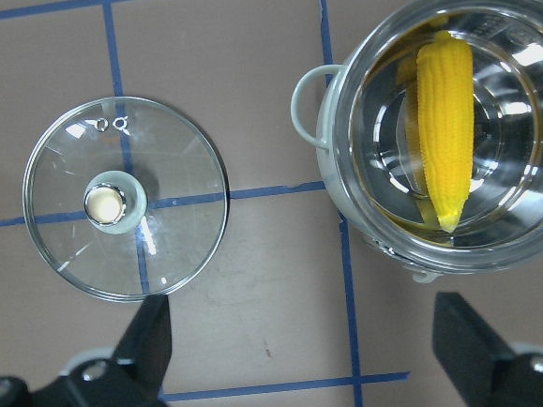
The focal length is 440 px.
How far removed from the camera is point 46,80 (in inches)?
19.61

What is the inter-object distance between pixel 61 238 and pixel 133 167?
0.12 m

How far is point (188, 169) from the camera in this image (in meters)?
0.51

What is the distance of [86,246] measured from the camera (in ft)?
1.70

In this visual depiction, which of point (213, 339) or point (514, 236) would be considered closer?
point (514, 236)

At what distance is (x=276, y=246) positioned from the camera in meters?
0.51

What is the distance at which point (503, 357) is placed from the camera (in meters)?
0.11

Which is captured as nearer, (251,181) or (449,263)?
(449,263)

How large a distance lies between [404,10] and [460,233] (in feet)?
0.72

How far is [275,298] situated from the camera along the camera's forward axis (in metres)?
0.52

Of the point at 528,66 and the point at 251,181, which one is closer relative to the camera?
the point at 528,66

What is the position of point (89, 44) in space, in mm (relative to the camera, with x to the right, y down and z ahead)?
(-206, -180, 493)

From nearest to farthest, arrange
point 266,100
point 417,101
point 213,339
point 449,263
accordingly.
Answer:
point 449,263
point 417,101
point 266,100
point 213,339

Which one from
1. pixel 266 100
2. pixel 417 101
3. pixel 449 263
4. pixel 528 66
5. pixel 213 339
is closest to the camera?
pixel 449 263

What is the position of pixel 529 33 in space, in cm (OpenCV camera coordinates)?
(22.2, -14.7, 37.5)

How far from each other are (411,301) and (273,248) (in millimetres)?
173

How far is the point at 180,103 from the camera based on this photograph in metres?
0.50

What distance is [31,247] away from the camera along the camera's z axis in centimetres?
52.1

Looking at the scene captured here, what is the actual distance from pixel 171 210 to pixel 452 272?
12.12 inches

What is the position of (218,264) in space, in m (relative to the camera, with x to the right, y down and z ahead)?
(-0.062, 0.072, 0.517)

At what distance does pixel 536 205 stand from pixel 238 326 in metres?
0.34

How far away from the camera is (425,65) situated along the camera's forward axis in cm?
40.6

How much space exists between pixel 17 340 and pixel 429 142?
1.724ft
